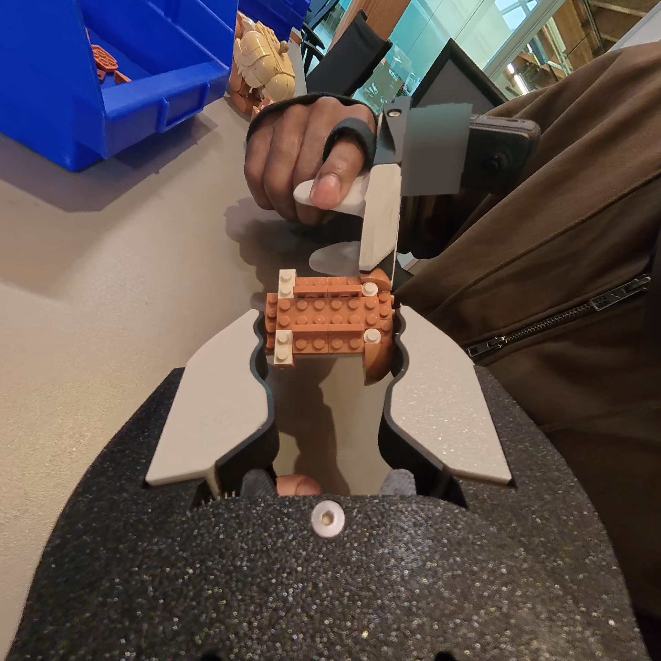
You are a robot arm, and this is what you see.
Is the spot at (505, 400) at less than 20 centimetres from the camera?
Answer: Yes
How far would I have to move to get from the spot at (218, 384) to the spot at (505, 400) in a straight line? Answer in cm. Use a full sentence.
Answer: A straight line from the spot at (218, 384) to the spot at (505, 400) would be 8.4 centimetres long.
I want the depth gap: how far behind the spot at (186, 149) is the spot at (446, 54)? Answer in cm. Use a full sentence.
Answer: Compared with the spot at (186, 149), the spot at (446, 54) is farther from the lens by 41.5 centimetres.
What distance is there between the spot at (511, 1) and the spot at (372, 409)? Answer in cm. Use a full sentence.
Answer: The distance of the spot at (511, 1) from the spot at (372, 409) is about 529.6 centimetres.
Find which of the spot at (218, 384) and the spot at (511, 1) lies farther from the camera. Use a full sentence.
Answer: Comparing the spot at (218, 384) with the spot at (511, 1), the object at greater depth is the spot at (511, 1).
Along the viewing direction, how far away is the spot at (372, 409)? Answer in cm. Tell me briefly.
Answer: The camera depth at the spot at (372, 409) is 21.8 centimetres.
dist the spot at (318, 231) to the spot at (186, 149)? Answer in cm. Use a full sentence.
Answer: In the real scene, the spot at (318, 231) and the spot at (186, 149) are separated by 14.4 centimetres, point to point.
How far from the camera would you say the spot at (318, 231) is? Answer in cm. Use a full sentence.
Answer: The z-distance from the camera to the spot at (318, 231) is 31.9 centimetres.
